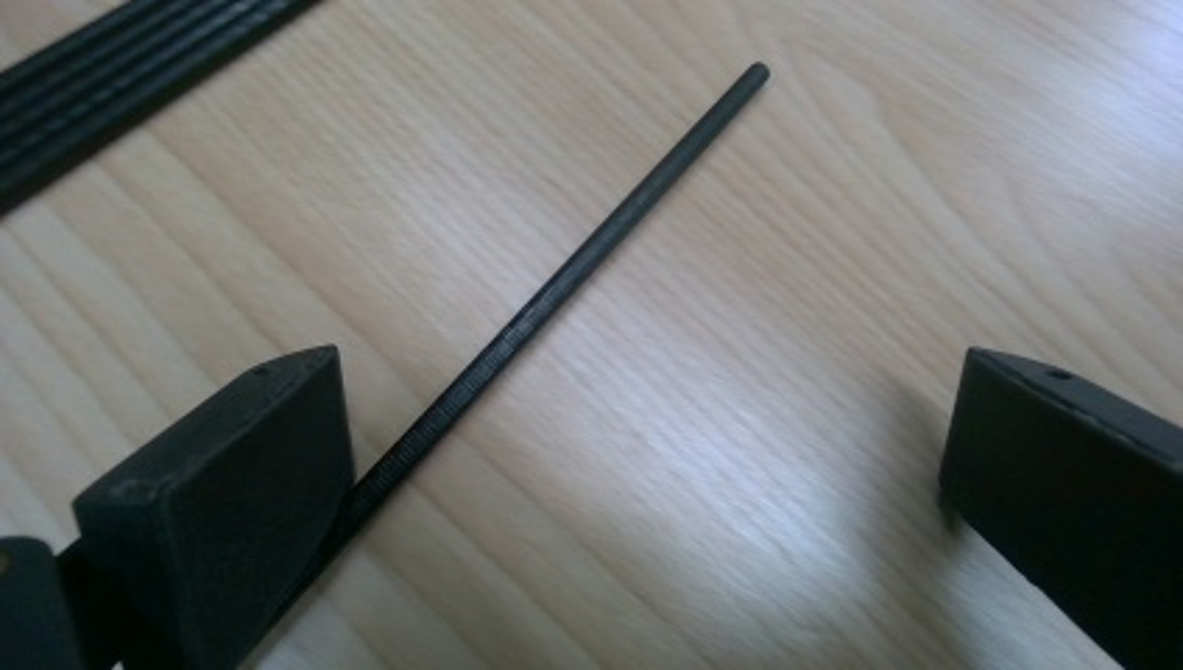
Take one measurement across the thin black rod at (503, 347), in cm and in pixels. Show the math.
Physical size ≈ 12.2 cm
Endpoints: (310, 561), (759, 64)
Size in the image = sqrt((759 - 310)^2 + (561 - 64)^2) = 670 px
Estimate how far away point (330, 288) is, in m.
0.11
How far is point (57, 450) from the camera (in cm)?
9.7
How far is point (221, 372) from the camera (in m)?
0.10
